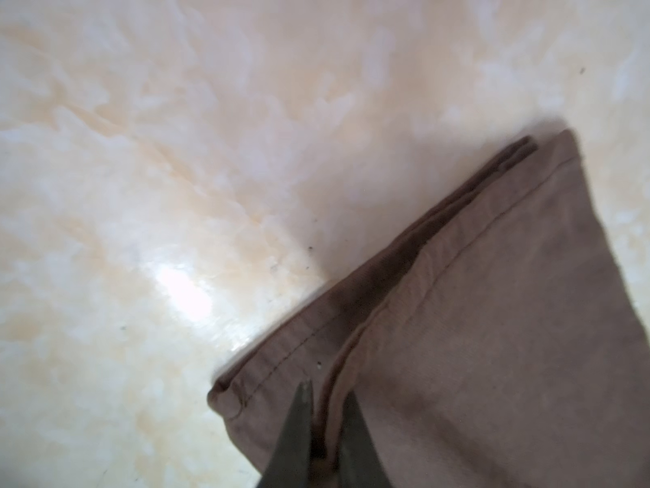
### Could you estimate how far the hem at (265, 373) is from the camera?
14.2 cm

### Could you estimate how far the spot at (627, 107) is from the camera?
15.4 cm

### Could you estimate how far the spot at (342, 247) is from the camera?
14.6 cm

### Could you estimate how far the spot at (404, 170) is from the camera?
14.3 cm

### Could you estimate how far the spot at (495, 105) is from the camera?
14.4 cm

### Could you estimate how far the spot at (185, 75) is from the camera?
12.2 cm

